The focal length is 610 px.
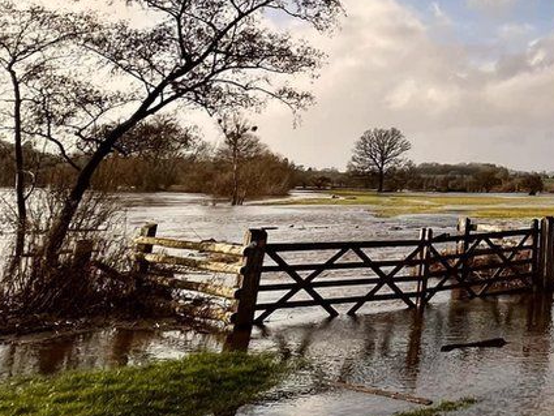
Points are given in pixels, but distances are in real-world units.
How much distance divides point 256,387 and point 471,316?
7.21 meters

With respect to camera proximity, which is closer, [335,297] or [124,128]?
[335,297]

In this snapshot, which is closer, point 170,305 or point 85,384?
point 85,384

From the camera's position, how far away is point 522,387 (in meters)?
7.89

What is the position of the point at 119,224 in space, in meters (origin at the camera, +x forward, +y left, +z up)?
(15.54, 3.62, -0.45)

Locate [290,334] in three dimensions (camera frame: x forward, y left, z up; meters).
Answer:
(11.92, -0.29, -2.47)

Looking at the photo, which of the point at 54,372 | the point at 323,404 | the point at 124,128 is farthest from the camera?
the point at 124,128

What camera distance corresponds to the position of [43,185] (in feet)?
46.5

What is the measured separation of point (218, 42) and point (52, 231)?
815 centimetres

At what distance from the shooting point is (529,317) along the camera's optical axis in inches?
523

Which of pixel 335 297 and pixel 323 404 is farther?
pixel 335 297

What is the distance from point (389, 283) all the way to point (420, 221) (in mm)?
34757

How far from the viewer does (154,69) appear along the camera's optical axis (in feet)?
63.1

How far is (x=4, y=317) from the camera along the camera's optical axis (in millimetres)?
12622

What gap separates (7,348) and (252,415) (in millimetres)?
5504

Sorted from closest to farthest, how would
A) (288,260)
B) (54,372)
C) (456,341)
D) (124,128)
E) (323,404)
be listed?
1. (323,404)
2. (54,372)
3. (456,341)
4. (124,128)
5. (288,260)

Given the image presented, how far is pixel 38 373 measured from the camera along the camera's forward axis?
922 cm

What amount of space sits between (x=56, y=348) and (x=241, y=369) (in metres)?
3.65

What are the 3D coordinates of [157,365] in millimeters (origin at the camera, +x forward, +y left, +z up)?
(8998, 1638, -2253)

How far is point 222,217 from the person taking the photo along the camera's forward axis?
52.6m

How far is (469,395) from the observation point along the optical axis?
762cm

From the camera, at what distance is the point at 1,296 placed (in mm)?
13224

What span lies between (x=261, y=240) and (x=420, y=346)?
12.5ft
